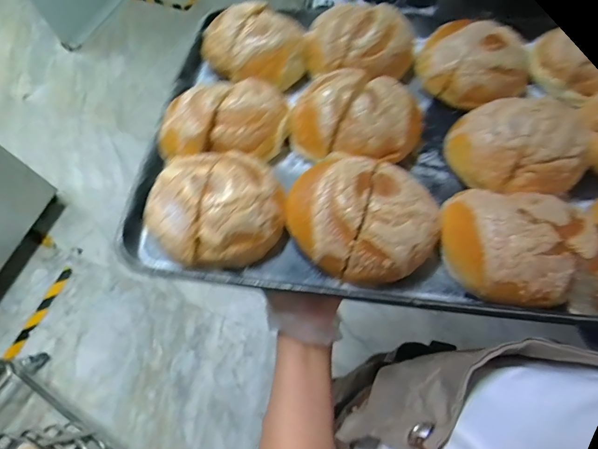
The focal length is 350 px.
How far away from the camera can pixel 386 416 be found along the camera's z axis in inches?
11.62

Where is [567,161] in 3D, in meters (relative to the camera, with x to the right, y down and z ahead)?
(0.260, -0.061, 0.342)

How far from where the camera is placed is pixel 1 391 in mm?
1464

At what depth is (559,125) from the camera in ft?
1.13

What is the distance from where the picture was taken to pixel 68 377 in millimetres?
1542

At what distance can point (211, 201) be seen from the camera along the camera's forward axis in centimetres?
31.6

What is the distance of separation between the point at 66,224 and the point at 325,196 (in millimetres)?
1884

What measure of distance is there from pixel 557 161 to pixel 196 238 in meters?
0.35

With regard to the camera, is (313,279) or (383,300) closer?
(383,300)

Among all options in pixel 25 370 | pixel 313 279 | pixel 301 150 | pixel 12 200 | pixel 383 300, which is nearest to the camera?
pixel 383 300

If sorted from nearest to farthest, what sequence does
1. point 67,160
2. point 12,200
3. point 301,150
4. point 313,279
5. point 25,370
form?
point 313,279 < point 301,150 < point 25,370 < point 12,200 < point 67,160

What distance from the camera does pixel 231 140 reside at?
372 mm

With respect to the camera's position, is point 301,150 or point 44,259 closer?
point 301,150

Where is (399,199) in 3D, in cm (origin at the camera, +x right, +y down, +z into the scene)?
(8.9, -2.2, 31.3)

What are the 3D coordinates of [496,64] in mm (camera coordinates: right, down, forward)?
(236, -191, 422)

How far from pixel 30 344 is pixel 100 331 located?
0.875 feet

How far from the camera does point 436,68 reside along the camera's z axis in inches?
17.35

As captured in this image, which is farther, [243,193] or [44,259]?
[44,259]

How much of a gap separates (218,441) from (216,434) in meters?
0.03

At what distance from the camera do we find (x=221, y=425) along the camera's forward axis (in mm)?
1372

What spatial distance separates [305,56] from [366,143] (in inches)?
6.13

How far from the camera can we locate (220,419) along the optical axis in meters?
1.38

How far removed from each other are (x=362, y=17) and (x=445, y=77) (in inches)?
4.78
